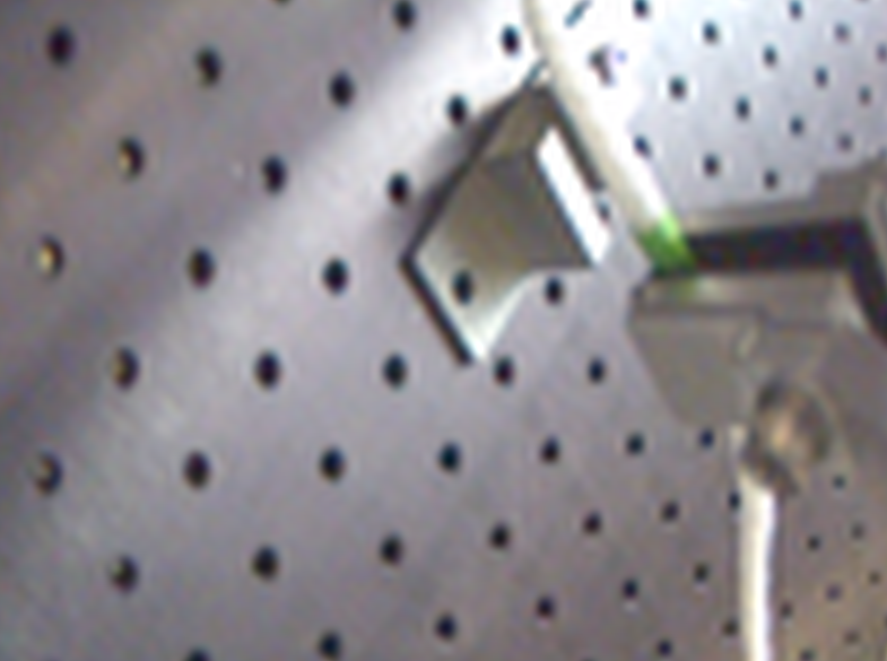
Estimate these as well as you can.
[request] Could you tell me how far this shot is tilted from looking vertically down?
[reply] 34°
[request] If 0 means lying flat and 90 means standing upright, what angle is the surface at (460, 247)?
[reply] 1°
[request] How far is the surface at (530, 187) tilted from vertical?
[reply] 1°
